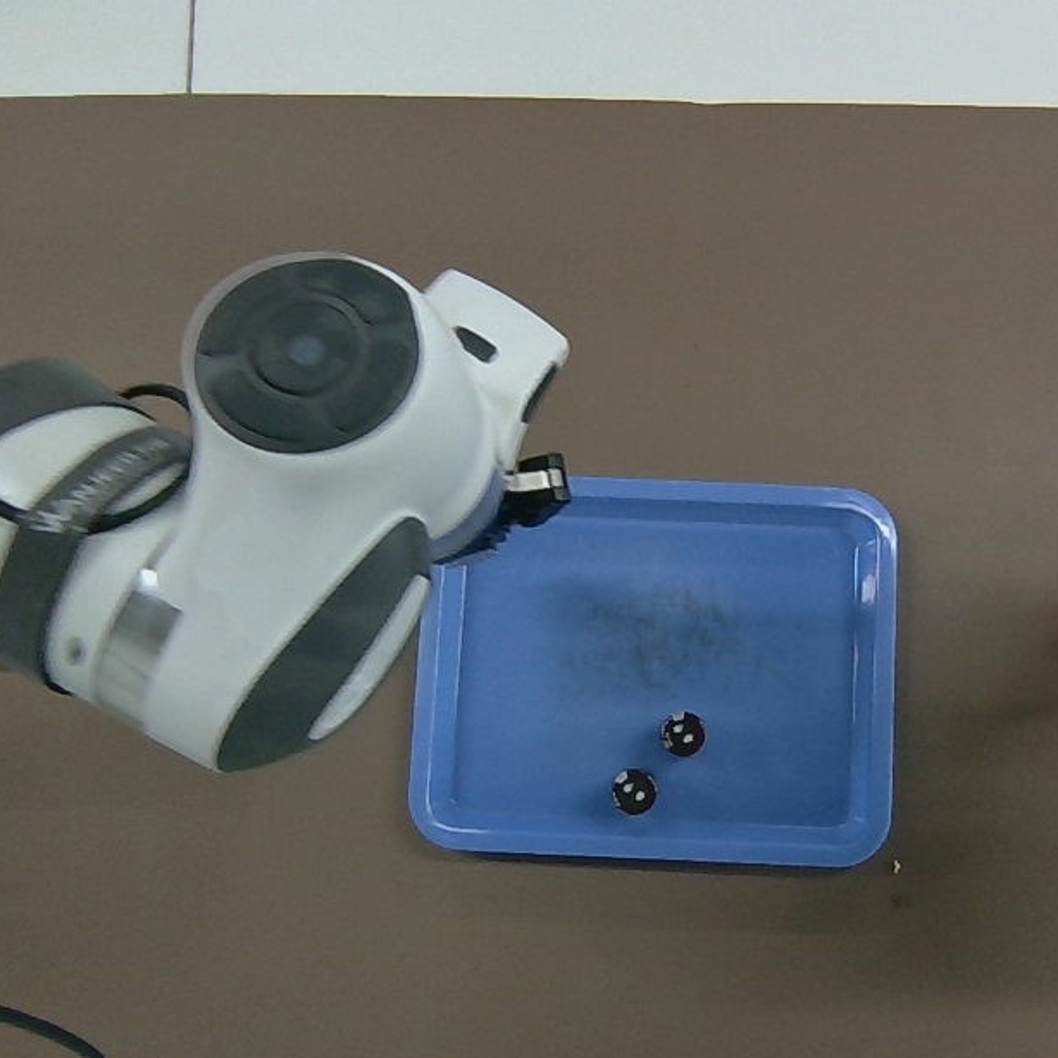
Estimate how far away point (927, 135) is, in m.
0.892
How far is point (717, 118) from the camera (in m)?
0.894
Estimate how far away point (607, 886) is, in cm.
83.9
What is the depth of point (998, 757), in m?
0.846
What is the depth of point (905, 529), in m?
0.857
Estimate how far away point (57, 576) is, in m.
0.360
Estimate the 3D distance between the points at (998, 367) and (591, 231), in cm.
32.1
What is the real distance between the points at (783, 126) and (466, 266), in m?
0.262
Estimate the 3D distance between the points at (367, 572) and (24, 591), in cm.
10.2
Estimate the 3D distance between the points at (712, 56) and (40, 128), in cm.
51.4
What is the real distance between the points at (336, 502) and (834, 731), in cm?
54.0
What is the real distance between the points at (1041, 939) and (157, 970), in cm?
61.8
